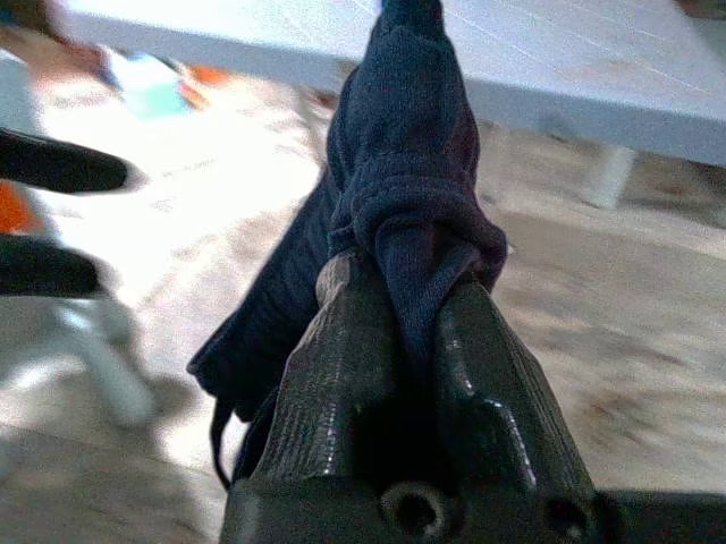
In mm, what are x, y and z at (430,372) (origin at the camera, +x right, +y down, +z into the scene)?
(10, 15, 65)

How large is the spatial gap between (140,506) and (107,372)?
253 mm

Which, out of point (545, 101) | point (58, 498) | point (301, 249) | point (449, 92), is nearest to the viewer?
point (449, 92)

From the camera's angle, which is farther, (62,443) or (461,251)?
(62,443)

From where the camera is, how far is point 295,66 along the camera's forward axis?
474mm

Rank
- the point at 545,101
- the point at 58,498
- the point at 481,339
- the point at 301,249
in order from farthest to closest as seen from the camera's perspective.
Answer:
1. the point at 58,498
2. the point at 545,101
3. the point at 301,249
4. the point at 481,339

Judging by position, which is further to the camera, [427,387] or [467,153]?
[467,153]

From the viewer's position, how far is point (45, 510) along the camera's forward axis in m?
0.826

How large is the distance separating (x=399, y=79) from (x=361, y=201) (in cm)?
3.0

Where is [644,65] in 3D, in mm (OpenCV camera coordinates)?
(316, -225, 509)

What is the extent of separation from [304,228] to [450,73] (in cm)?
5.7

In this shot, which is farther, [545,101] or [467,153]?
[545,101]

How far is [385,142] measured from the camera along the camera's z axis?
9.0 centimetres

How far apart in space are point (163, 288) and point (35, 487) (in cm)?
50.0

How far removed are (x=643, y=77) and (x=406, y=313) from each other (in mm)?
537

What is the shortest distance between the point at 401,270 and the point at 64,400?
110.9 cm

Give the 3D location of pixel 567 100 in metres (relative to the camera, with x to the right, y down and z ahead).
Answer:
(0.190, -0.154, 0.422)

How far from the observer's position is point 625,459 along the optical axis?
885mm

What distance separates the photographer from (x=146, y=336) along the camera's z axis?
1.075 meters

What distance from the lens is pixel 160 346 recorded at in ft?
3.466

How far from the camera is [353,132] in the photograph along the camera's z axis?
0.310 feet

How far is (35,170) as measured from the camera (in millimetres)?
230

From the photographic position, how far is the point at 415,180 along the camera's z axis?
8.1cm
